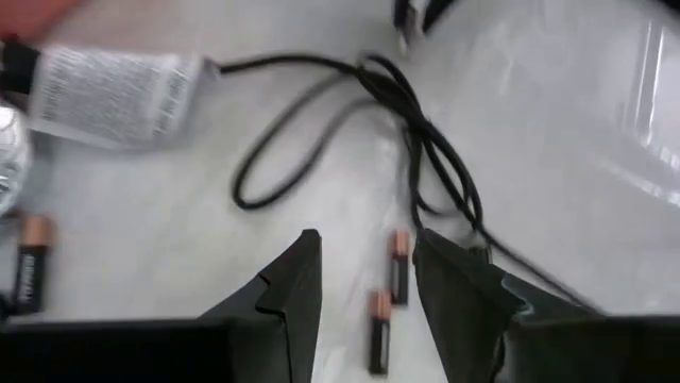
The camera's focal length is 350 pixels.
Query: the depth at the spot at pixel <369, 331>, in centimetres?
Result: around 19.1 centimetres
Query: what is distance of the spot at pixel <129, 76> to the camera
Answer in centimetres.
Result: around 16.0 centimetres
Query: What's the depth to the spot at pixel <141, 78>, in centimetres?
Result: around 16.1 centimetres
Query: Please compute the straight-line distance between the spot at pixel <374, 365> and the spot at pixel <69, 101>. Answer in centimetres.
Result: around 19.6 centimetres
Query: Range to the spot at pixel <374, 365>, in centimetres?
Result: around 18.3 centimetres
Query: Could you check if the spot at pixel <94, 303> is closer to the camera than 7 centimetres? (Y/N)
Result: N
